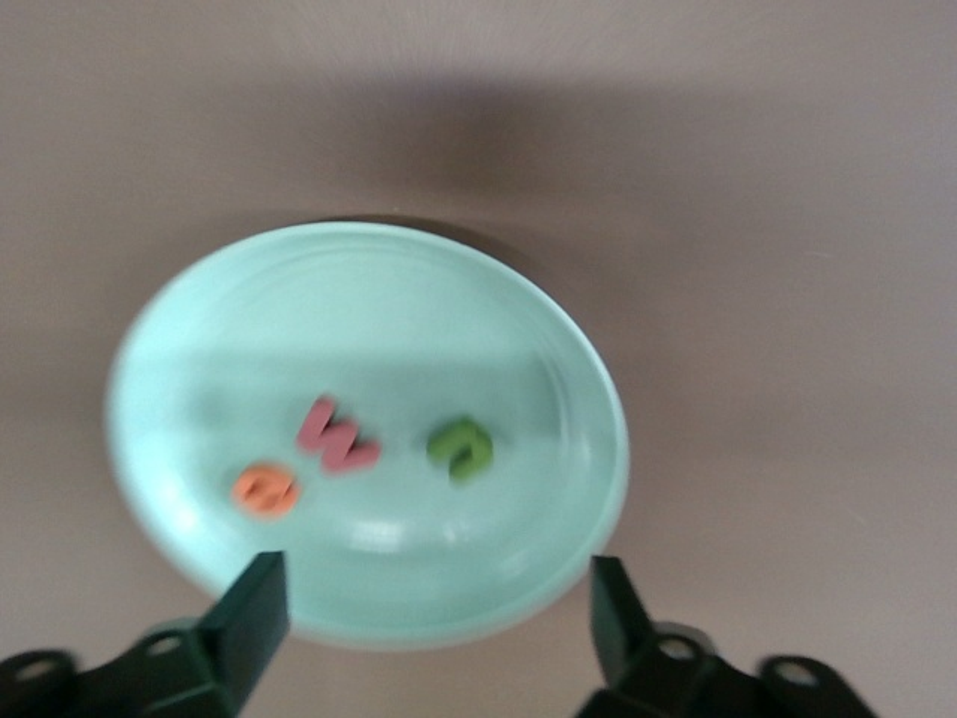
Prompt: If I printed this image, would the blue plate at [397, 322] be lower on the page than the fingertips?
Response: No.

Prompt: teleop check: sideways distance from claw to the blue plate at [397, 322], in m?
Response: About 0.021 m left, I think.

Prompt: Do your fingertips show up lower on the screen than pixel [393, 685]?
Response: No.

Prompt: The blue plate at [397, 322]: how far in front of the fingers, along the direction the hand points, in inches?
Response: 2.5 in along the approach axis.

